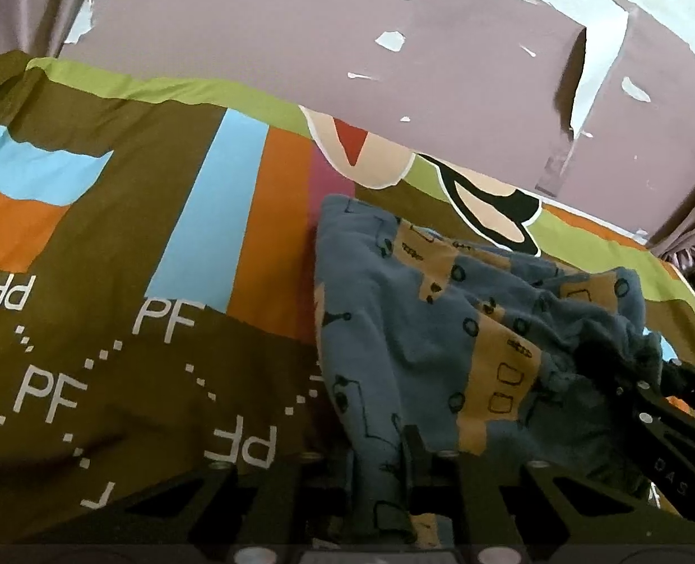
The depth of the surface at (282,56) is 38.1 cm.
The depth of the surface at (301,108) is 36.8 cm.
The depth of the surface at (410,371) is 18.9 cm.
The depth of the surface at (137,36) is 33.0 cm.
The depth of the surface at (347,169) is 34.8 cm.
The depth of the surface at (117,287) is 19.9 cm.
